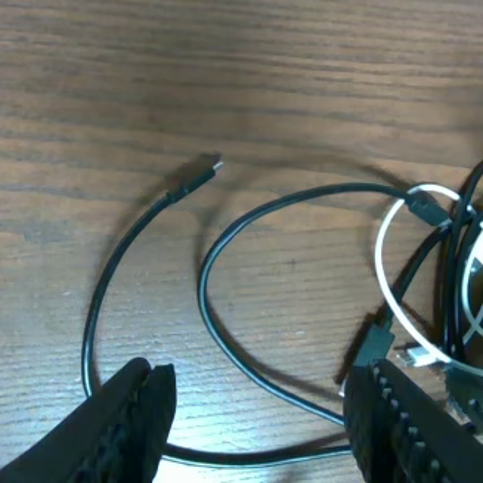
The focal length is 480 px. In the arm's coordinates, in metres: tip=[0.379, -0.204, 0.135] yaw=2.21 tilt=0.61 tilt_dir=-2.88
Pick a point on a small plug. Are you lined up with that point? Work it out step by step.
Small plug: pixel (197, 177)
Where the gripper would land if lowered vertically: (184, 317)
Error right in the image ≈ 0.004 m
Error up in the image ≈ 0.068 m
Image right, in the arm's axes = (cos(yaw), sin(yaw)) = (cos(2.21), sin(2.21)) = (-0.597, 0.803)
Image up, in the arm's axes = (-sin(yaw), cos(yaw)) = (-0.803, -0.597)
Move = error right × image right + error up × image up = 0.004 × (-0.597, 0.803) + 0.068 × (-0.803, -0.597) = (-0.057, -0.037) m
Goal = tip + move = (0.379, -0.204) + (-0.057, -0.037) = (0.322, -0.241) m
Length of the move = √((-0.057)² + (-0.037)²) = 0.068 m
Lined up (within 0.02 m)? 0.068 ≥ 0.02, so no
